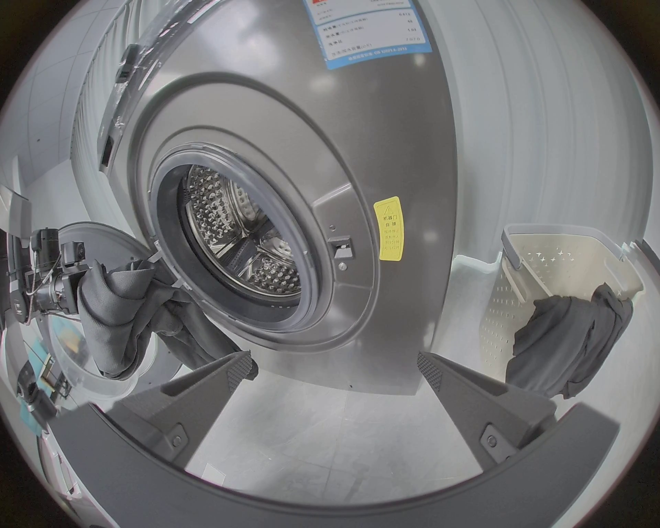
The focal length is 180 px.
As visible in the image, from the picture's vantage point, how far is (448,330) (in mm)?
504

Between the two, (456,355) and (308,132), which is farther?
(456,355)

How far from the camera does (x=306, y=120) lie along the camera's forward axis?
0.104m

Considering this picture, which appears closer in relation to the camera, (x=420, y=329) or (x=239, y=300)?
(x=420, y=329)

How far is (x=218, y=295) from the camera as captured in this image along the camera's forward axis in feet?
1.138

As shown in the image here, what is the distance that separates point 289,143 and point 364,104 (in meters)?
0.062

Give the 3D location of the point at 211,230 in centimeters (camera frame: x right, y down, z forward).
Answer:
(-37.1, -10.3, 48.7)

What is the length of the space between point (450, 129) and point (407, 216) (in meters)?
0.069

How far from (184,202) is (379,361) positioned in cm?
46.2

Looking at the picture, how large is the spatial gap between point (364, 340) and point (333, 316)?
2.42 inches

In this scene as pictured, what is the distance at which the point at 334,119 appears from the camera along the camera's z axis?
10.0 cm

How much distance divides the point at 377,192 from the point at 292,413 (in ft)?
1.966

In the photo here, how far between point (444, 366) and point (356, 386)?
418mm

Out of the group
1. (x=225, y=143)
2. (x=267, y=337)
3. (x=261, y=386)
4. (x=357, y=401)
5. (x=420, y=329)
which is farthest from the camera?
(x=261, y=386)

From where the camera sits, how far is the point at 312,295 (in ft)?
0.720

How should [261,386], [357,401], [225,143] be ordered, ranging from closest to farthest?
1. [225,143]
2. [357,401]
3. [261,386]

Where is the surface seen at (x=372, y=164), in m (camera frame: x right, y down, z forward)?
(0.029, -0.069, 0.112)

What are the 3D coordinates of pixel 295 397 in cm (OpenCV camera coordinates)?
(-11.0, 41.4, 46.3)

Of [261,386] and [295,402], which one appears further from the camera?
[261,386]

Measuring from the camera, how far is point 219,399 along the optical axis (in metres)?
0.062

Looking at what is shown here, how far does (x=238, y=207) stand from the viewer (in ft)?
1.834

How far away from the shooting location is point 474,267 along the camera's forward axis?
66.5 centimetres

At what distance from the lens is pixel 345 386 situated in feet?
1.372
